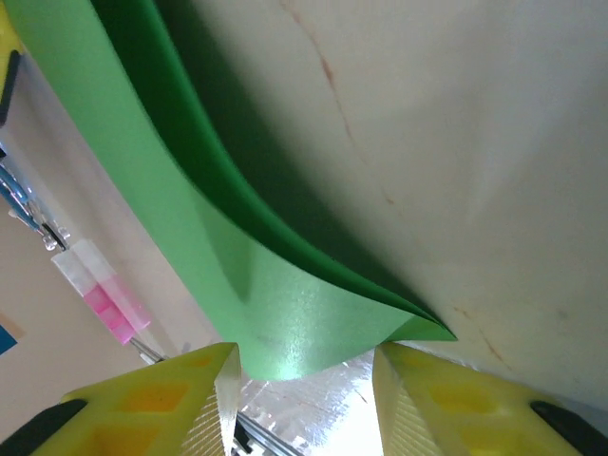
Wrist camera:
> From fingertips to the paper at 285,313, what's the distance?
1.4 cm
